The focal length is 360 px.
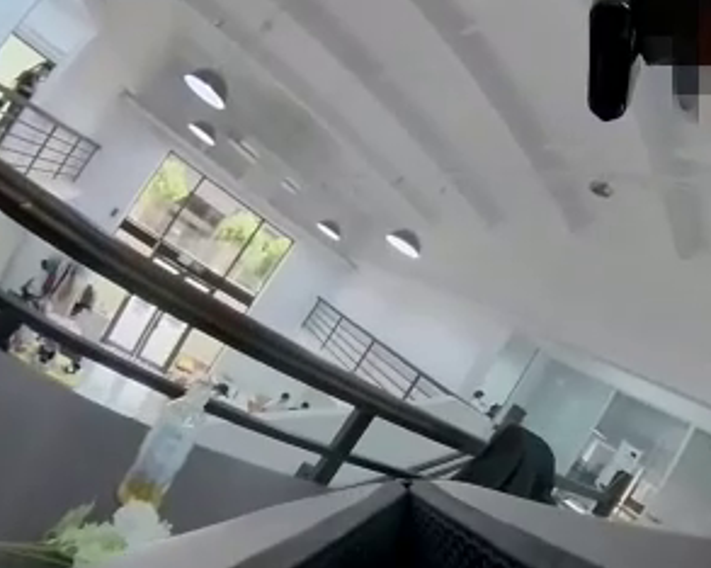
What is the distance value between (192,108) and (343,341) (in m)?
5.19

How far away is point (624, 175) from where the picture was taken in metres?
2.96

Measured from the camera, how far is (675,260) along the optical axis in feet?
10.57

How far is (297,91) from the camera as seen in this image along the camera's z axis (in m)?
4.98

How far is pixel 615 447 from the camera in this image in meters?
4.03

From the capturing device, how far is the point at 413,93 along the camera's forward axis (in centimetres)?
410.3

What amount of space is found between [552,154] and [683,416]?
12.325 ft

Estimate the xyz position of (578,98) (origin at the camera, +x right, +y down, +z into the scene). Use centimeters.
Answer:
(189.3, -166.5, 267.2)

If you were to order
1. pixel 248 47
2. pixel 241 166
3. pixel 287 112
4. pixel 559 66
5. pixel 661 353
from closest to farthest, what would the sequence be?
pixel 559 66
pixel 661 353
pixel 248 47
pixel 287 112
pixel 241 166

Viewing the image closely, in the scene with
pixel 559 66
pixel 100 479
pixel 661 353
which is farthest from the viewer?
pixel 661 353

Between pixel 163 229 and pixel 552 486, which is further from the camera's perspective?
pixel 163 229

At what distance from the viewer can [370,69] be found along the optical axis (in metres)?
4.11

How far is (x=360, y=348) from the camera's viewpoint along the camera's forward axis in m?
6.83

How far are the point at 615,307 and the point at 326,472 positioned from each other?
4.04 metres

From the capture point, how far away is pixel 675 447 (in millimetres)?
3389

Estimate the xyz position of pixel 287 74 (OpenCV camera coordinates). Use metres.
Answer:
(-1.005, -2.947, 4.844)

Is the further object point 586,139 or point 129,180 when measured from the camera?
point 129,180

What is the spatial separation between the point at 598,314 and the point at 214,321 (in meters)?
4.32

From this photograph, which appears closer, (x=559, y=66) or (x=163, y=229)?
(x=559, y=66)

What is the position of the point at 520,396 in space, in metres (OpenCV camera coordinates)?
(2.692, 1.867, 5.480)

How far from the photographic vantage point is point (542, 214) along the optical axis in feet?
14.87

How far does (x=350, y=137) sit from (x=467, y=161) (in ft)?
6.15

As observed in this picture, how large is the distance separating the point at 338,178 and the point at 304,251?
2.20m
